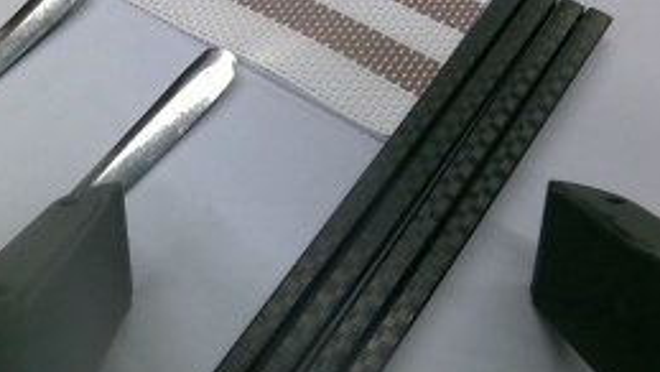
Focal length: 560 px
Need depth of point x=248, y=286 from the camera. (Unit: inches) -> In camera coordinates, point x=248, y=286 has a depth of 4.0 inches.
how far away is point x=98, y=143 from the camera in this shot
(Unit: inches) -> From the lens, point x=98, y=143 is about 4.5 inches away.
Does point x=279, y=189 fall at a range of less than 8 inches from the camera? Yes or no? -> Yes
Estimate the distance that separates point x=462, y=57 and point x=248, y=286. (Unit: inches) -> The distance from point x=462, y=57 to point x=248, y=286 is 2.7 inches.
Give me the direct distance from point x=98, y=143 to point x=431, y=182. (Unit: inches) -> The distance separating point x=98, y=143 and point x=431, y=182 is roughly 2.8 inches.
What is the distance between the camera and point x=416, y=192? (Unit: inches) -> In camera coordinates, point x=416, y=192 has a depth of 4.3 inches.
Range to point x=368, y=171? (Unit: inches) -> The range from the camera to point x=368, y=171 is 4.3 inches.
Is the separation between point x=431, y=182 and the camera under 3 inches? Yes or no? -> No
